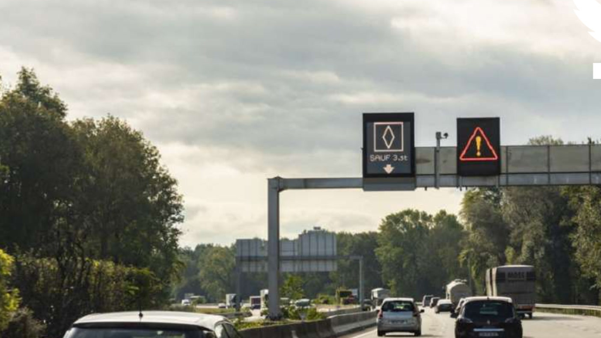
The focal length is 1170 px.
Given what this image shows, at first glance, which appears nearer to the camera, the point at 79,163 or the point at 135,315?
the point at 135,315

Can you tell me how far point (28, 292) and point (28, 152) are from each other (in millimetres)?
48785

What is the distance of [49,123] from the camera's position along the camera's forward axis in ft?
244

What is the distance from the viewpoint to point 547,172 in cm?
4448

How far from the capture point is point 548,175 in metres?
44.5

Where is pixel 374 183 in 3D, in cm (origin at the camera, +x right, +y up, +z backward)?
(275, -53, -4339)

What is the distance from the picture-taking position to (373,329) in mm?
62313

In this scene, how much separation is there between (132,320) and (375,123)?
3415cm

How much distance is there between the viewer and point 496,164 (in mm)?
42764

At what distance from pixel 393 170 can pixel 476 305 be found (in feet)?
46.6

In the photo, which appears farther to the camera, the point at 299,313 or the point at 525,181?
the point at 299,313

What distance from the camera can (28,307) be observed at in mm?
25671

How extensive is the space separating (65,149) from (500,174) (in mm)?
37854

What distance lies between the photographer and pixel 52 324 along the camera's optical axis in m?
25.8

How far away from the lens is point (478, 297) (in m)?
29.1

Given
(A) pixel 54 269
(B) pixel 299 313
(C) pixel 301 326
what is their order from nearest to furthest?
(A) pixel 54 269 < (C) pixel 301 326 < (B) pixel 299 313

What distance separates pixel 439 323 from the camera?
223 ft

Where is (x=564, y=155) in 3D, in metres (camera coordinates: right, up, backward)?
(9.99, 0.51, -44.41)

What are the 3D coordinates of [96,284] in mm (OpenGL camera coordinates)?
(-5332, -3032, -30498)

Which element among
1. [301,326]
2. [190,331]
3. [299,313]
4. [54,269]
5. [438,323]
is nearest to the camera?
[190,331]

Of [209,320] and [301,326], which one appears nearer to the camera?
[209,320]

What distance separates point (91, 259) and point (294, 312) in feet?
77.0

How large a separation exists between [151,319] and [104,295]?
71.1ft
